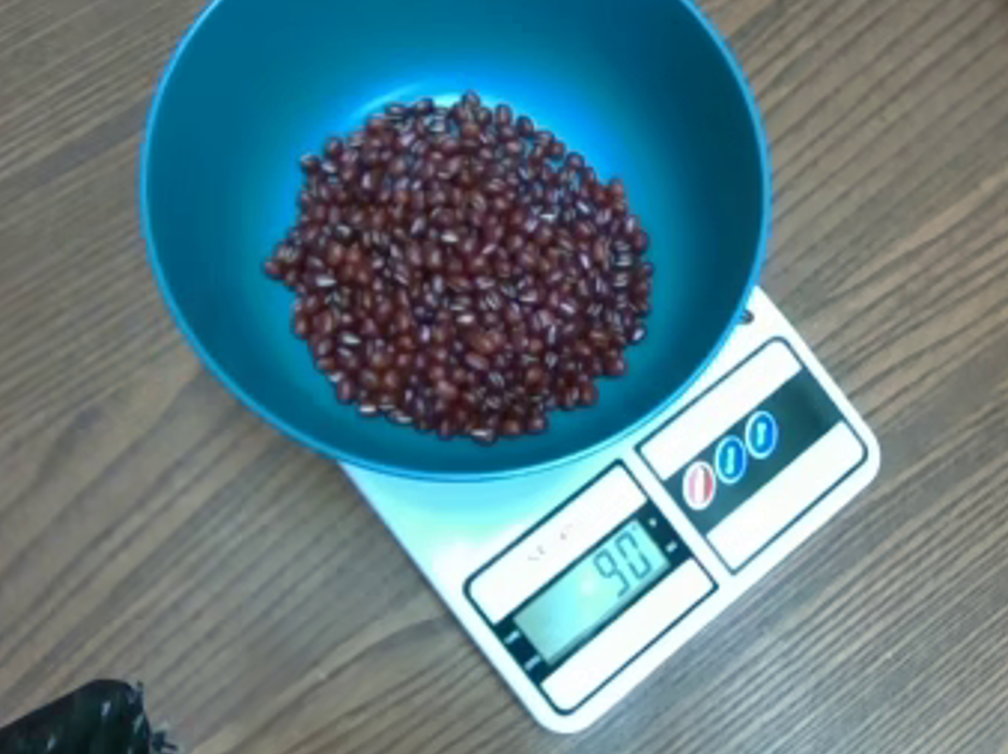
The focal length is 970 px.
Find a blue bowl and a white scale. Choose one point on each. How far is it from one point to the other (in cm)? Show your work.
Blue bowl: pixel (433, 1), depth ≈ 30.3 cm
White scale: pixel (594, 555), depth ≈ 32.2 cm
Offset across the image ≈ 18.4 cm
Depth offset = 32.2 − 30.3 = 1.9 cm
Distance = √(offset across the image² + depth offset²) = √(18.4² + 1.9²) = 18.5 cm
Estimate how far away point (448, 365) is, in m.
0.296
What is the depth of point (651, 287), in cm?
32.1
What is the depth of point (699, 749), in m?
0.330
